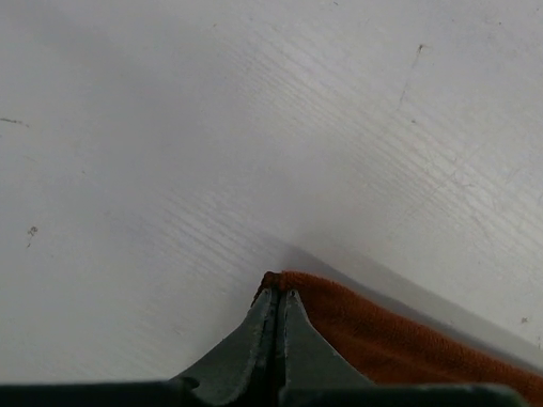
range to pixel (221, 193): 18.0 centimetres
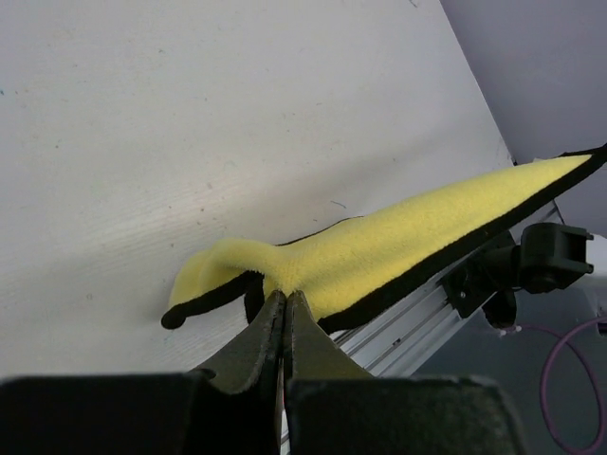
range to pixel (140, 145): 37.9 centimetres
